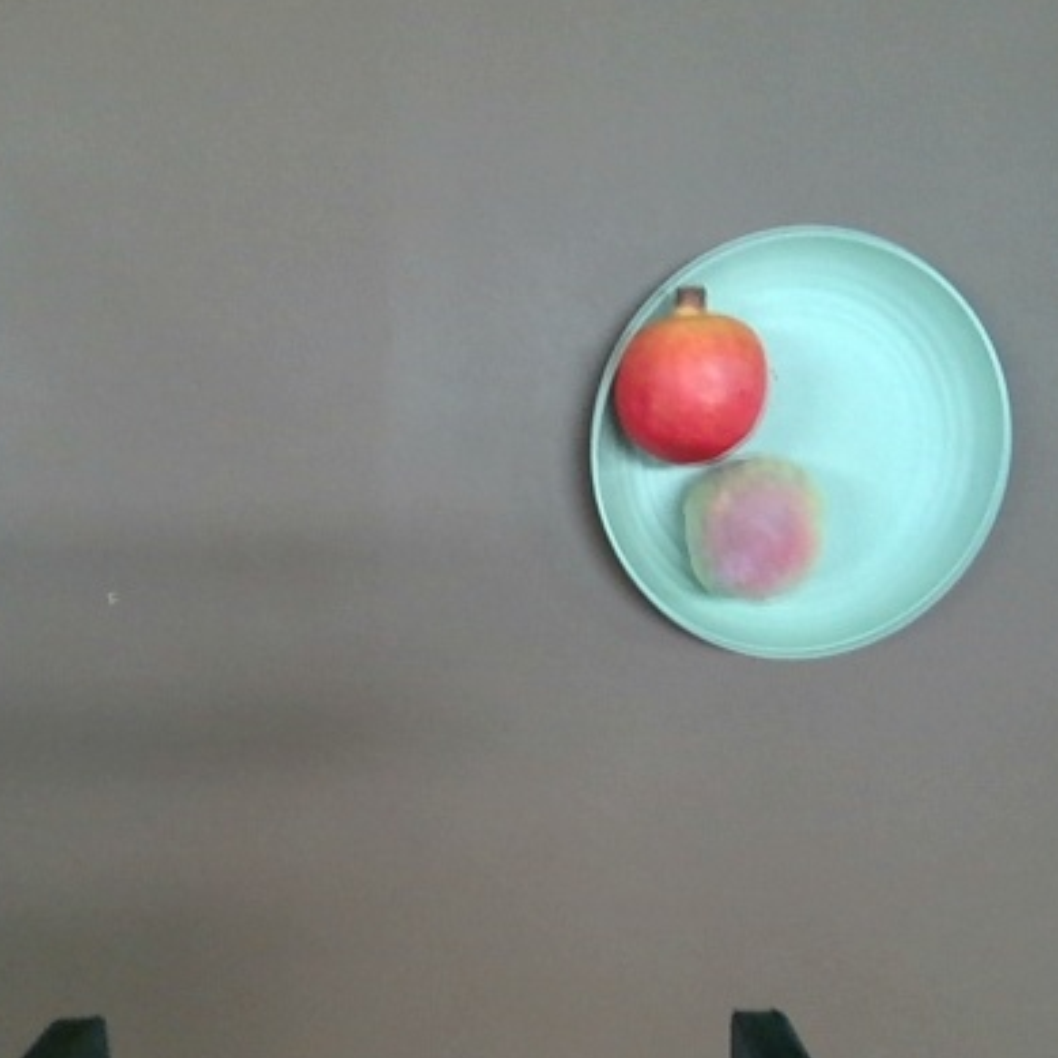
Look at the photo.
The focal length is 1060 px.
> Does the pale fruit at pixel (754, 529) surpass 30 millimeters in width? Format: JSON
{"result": true}
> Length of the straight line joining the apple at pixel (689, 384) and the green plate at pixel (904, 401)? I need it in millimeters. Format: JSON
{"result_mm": 136}
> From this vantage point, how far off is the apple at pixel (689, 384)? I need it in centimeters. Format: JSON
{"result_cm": 53.0}
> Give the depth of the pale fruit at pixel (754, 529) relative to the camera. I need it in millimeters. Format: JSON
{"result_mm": 541}
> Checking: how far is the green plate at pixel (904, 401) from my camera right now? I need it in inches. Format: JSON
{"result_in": 22.7}
